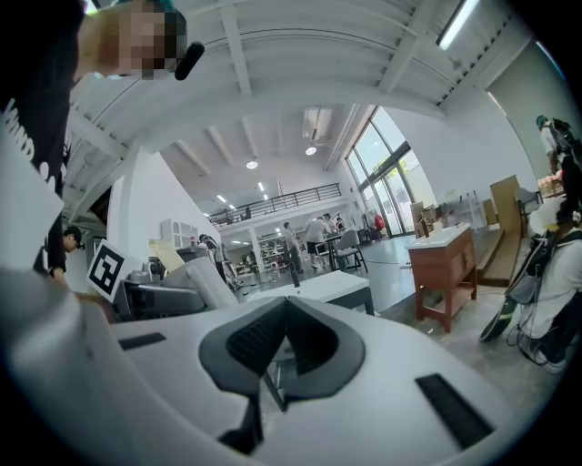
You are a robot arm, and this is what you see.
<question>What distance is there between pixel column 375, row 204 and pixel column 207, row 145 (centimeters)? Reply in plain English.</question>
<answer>A string stretched from pixel column 375, row 204 to pixel column 207, row 145 would measure 793.5cm.</answer>
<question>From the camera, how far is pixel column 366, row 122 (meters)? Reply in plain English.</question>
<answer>Seen from the camera, pixel column 366, row 122 lies at a depth of 4.135m.</answer>
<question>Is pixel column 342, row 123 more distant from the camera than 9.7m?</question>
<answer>No</answer>
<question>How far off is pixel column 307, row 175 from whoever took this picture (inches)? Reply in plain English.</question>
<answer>From the viewpoint of this photo, pixel column 307, row 175 is 287.4in away.</answer>
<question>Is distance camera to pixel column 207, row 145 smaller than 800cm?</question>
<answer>Yes</answer>
